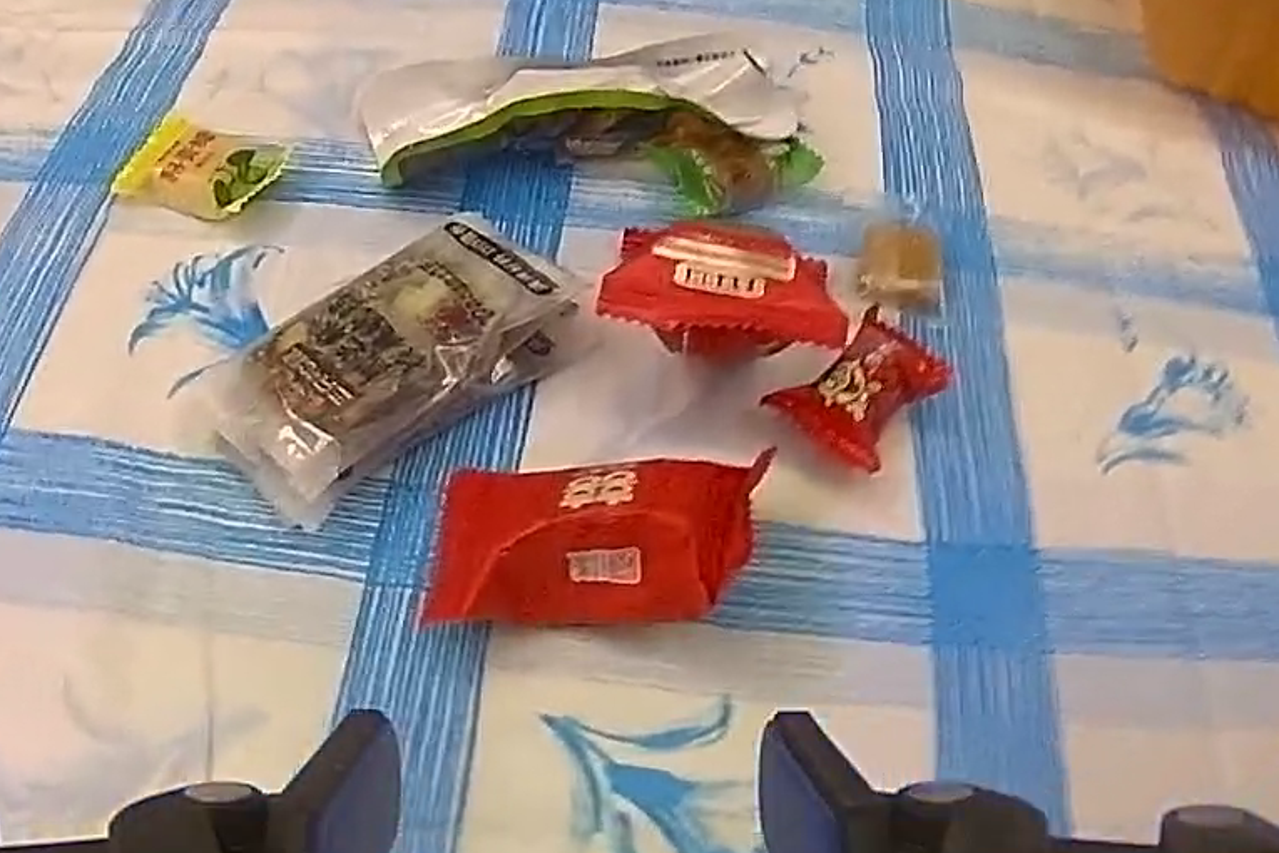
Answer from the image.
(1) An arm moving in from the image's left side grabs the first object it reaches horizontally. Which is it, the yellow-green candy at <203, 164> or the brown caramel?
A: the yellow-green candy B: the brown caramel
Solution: A: the yellow-green candy
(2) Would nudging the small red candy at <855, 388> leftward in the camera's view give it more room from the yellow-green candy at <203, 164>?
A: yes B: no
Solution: B: no
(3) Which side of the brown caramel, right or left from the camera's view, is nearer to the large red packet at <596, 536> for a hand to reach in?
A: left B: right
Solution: A: left
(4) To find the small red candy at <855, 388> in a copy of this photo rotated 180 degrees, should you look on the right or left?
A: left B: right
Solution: A: left
